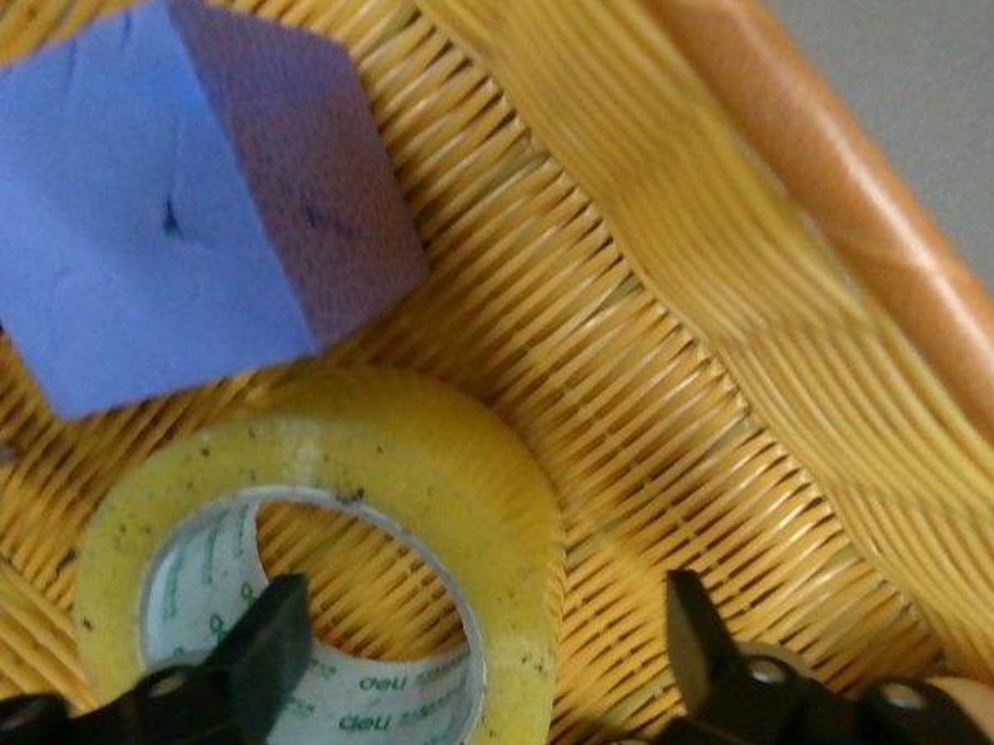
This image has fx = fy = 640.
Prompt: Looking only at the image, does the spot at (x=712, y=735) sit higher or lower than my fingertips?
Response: lower

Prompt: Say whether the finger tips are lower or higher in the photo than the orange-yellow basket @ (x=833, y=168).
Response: lower

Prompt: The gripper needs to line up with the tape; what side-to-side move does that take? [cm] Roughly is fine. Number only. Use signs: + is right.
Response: -3

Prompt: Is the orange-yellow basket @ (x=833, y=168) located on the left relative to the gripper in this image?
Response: no

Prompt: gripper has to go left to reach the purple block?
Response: yes

